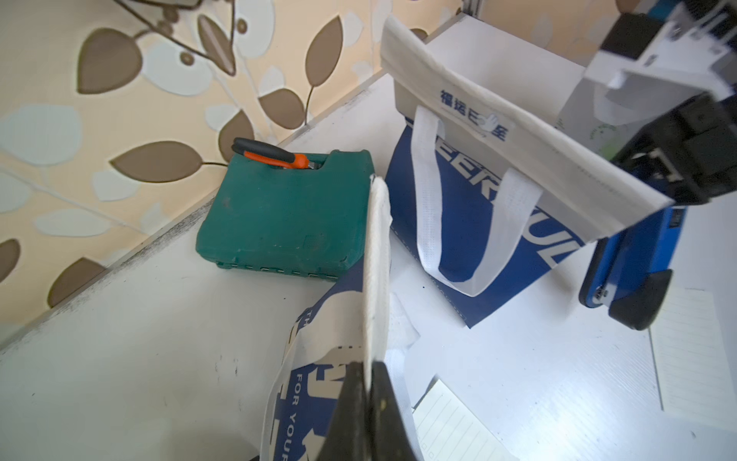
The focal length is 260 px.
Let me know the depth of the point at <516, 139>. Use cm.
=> approx. 14.8 cm
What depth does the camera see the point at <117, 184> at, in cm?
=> approx. 38.5 cm
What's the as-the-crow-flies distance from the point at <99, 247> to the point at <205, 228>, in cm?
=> approx. 21.1 cm
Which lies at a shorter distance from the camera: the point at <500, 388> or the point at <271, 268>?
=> the point at <500, 388>
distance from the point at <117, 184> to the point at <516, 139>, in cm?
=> approx. 51.9 cm
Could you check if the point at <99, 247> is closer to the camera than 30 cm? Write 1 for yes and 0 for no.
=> 0
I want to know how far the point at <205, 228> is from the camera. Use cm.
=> approx. 37.5 cm
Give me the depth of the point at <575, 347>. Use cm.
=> approx. 30.8 cm
